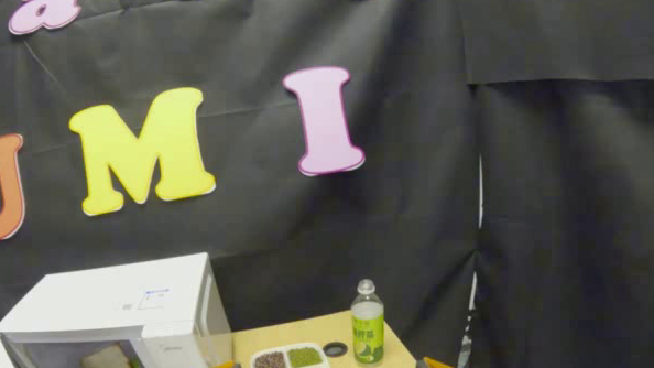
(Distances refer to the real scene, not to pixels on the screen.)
distance pixel (117, 303) to pixel (427, 271) - 33 inches
pixel (529, 159) camera range - 31 inches
pixel (521, 335) depth estimate - 32 inches
farther from camera (pixel (180, 3) vs pixel (117, 303)) - pixel (180, 3)
